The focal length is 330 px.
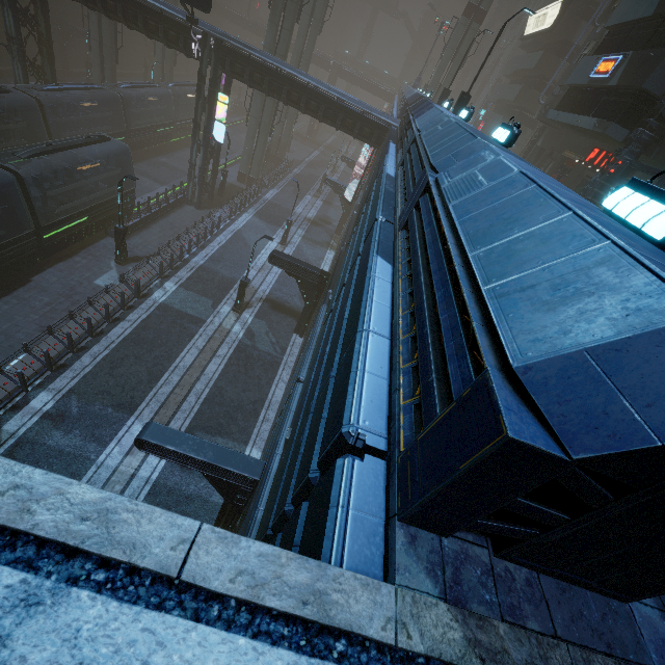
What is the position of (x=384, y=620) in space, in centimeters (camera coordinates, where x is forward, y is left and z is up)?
(190, -30, -165)

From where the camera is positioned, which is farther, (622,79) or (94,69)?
(94,69)

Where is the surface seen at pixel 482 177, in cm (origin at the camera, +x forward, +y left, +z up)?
(464, -210, 217)

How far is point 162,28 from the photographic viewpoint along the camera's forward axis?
69.6 ft

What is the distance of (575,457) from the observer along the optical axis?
5.56 feet

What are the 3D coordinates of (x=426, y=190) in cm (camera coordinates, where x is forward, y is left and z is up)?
(611, -173, 260)

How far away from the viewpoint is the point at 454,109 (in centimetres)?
1870

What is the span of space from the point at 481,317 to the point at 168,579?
8.44 feet

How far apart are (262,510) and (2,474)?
708 cm

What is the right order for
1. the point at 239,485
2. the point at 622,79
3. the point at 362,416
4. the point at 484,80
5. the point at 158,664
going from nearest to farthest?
the point at 158,664 < the point at 362,416 < the point at 239,485 < the point at 622,79 < the point at 484,80

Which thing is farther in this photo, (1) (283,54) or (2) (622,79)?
(1) (283,54)

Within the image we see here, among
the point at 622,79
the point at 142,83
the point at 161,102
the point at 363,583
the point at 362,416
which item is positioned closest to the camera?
the point at 363,583

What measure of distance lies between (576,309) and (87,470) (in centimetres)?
1555

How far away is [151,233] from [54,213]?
5.75 metres

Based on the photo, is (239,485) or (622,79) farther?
(622,79)

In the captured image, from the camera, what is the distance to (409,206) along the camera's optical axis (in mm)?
6680

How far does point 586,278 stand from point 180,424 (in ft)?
51.7

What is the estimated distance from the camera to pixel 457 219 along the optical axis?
401 cm

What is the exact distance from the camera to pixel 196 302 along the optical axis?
2058 centimetres

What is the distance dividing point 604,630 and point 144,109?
42318mm

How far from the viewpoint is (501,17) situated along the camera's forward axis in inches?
2554

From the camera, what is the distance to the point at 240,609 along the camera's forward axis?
174 cm

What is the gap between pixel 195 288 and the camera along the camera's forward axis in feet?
70.5
